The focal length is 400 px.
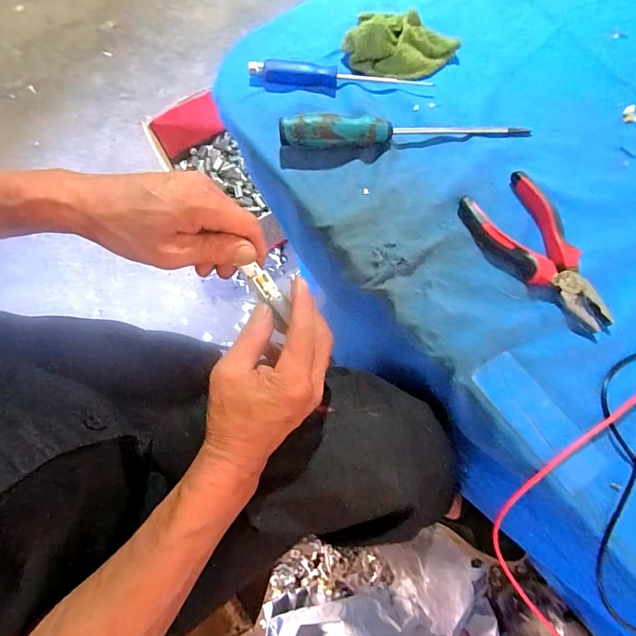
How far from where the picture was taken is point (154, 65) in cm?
125.6

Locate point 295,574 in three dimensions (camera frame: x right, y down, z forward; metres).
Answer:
(-0.046, 0.529, 0.835)

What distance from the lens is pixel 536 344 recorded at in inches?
13.56

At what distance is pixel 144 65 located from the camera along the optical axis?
1254 millimetres

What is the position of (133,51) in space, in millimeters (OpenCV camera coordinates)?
(-582, -842, 1279)

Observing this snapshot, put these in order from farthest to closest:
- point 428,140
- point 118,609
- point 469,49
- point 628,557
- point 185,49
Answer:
point 185,49 > point 469,49 > point 428,140 > point 628,557 > point 118,609

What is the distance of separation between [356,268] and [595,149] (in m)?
0.276

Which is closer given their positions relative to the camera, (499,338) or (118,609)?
(118,609)

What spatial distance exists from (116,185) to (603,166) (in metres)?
0.445

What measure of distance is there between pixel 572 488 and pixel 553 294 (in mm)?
156

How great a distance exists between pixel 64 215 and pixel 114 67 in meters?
1.292

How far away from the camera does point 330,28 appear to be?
444mm

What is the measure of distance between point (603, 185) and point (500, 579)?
0.812 meters

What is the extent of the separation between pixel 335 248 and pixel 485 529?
57.2cm

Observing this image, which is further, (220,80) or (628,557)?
(220,80)

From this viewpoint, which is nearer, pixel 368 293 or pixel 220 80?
pixel 368 293

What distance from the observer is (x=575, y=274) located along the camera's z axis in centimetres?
34.9

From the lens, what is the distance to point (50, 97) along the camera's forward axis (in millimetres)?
1212

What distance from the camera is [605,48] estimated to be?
447 millimetres

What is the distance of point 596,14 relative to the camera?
46.5cm

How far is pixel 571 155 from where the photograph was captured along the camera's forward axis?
0.403m

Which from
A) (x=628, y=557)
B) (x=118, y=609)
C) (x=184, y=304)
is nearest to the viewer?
(x=118, y=609)

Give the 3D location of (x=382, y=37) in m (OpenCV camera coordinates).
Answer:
(0.066, -0.283, 0.408)
